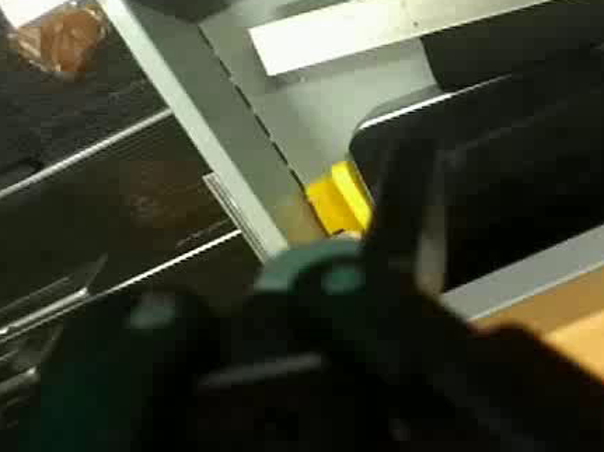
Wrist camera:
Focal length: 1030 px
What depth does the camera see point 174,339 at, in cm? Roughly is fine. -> I'd say 11 centimetres.
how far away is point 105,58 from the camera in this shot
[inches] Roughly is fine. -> It's 55 inches away.
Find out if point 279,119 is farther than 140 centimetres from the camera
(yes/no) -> no
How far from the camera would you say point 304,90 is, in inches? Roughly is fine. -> 21 inches or so.
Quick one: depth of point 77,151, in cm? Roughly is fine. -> Roughly 147 centimetres from the viewpoint.
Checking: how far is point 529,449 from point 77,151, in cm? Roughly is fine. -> ~142 centimetres
